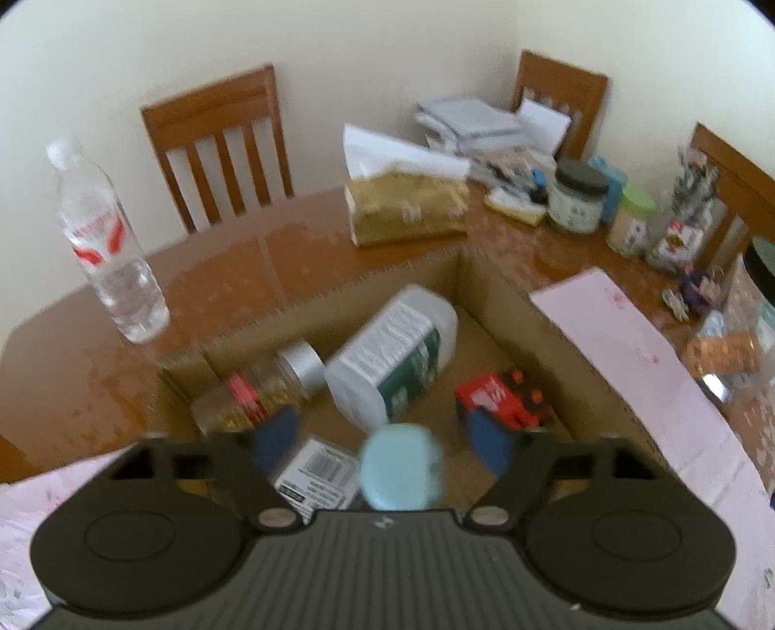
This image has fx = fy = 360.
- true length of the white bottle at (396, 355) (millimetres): 98
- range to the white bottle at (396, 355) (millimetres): 202
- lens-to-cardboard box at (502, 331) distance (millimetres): 267
